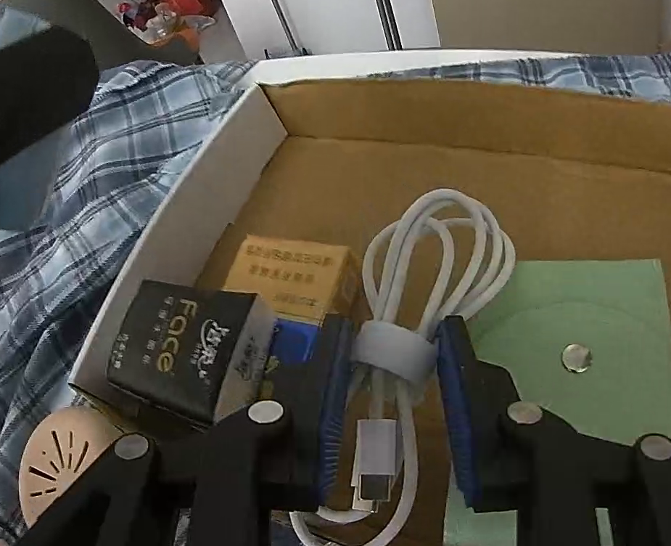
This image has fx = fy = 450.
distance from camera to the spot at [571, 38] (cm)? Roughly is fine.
79 centimeters
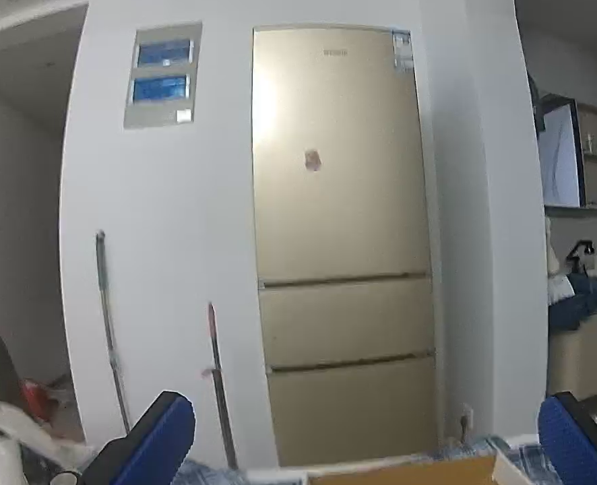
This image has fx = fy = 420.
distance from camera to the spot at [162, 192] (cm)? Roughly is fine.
170 centimeters
